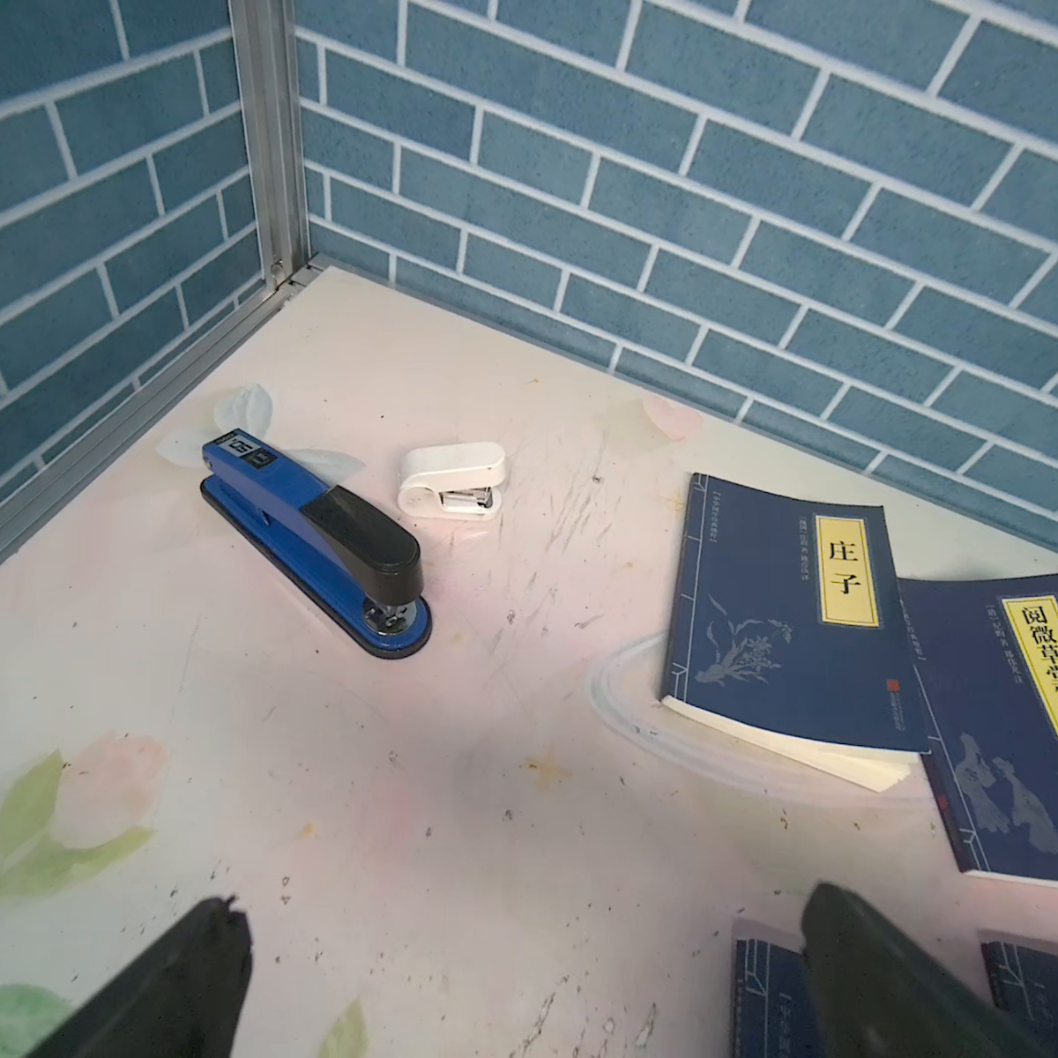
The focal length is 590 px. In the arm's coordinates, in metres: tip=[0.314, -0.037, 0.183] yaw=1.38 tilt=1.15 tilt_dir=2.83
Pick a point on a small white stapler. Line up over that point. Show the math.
Small white stapler: at (452, 475)
Going straight down, the gripper lands at: (414, 1000)
Error right in the picture ≈ -0.007 m (measured in the arm's xy plane; from this camera angle, the point appears right of the landing spot)
Error up in the picture ≈ 0.233 m
Picture right, in the arm's axes = (cos(yaw), sin(yaw)) = (cos(1.38), sin(1.38)) = (0.190, 0.982)
Picture up, in the arm's axes = (-sin(yaw), cos(yaw)) = (-0.982, 0.190)
Move = error right · picture right + error up · picture up = -0.007 · (0.190, 0.982) + 0.233 · (-0.982, 0.190) = (-0.230, 0.037) m
New position = tip + move = (0.314, -0.037) + (-0.230, 0.037) = (0.084, 0.000) m
Length of the move = √((-0.230)² + 0.037²) = 0.233 m
Lined up before moving (within 0.02 m)? 0.233 ≥ 0.02, so no
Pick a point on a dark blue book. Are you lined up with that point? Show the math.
Dark blue book: at (1040, 765)
Going straight down, the gripper lands at: (414, 1000)
Error right in the picture ≈ 0.341 m
Error up in the picture ≈ 0.106 m
Picture right, in the arm's axes = (cos(yaw), sin(yaw)) = (cos(1.38), sin(1.38)) = (0.190, 0.982)
Picture up, in the arm's axes = (-sin(yaw), cos(yaw)) = (-0.982, 0.190)
Move = error right · picture right + error up · picture up = 0.341 · (0.190, 0.982) + 0.106 · (-0.982, 0.190) = (-0.039, 0.355) m
New position = tip + move = (0.314, -0.037) + (-0.039, 0.355) = (0.275, 0.318) m
Length of the move = √((-0.039)² + 0.355²) = 0.357 m
Lined up (within 0.02 m)? 0.357 ≥ 0.02, so no
